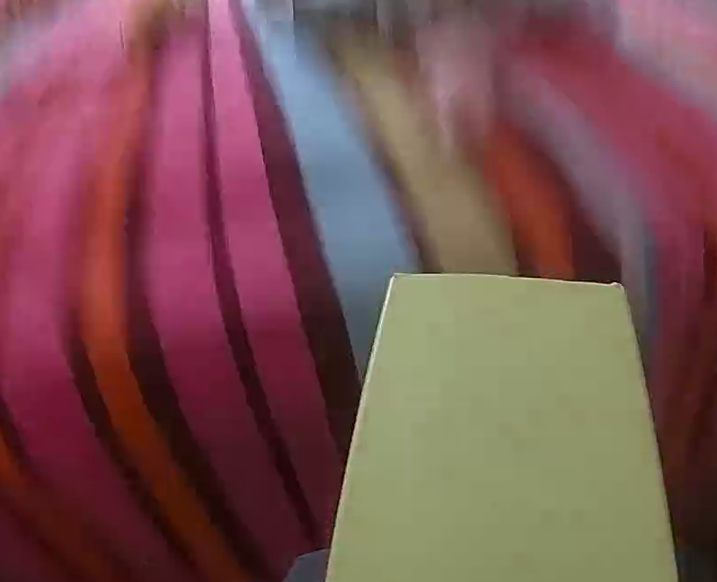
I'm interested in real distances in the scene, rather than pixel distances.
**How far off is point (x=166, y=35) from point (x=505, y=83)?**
29.1cm.

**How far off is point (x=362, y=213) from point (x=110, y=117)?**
19.8cm.

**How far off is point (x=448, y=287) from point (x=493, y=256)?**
10.9cm.

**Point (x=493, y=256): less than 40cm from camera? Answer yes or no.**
Yes.

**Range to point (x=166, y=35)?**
41.4cm.

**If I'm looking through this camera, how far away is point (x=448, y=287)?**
10.4cm.

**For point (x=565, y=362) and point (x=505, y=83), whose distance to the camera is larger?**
Point (x=505, y=83).

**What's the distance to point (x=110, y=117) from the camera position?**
30.6cm.

